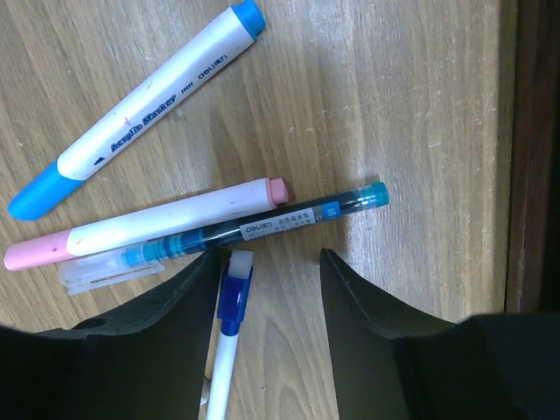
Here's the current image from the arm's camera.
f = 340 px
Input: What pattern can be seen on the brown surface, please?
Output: The brown surface has a wood grain pattern.
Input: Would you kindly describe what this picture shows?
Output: Several pens and markers in blue, pink, teal and white lie on a wooden surface, with two black gripper fingers at the bottom of the view.
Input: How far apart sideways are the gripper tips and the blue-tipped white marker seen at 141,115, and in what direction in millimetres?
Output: left by 44
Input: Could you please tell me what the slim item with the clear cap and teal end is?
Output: It is a pen with a clear cap.
